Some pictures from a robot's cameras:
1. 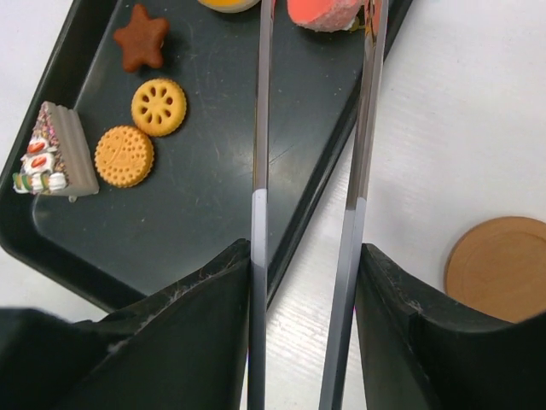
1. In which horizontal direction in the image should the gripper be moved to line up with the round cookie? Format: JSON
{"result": "left"}
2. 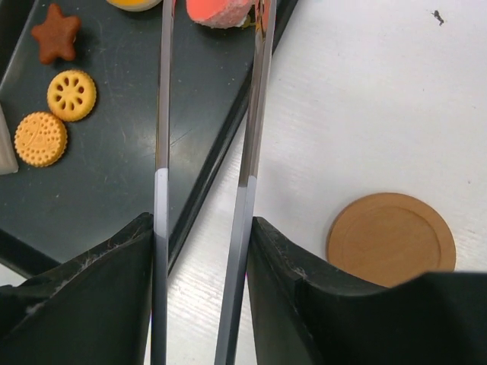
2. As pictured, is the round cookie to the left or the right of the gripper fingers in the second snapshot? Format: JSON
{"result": "left"}
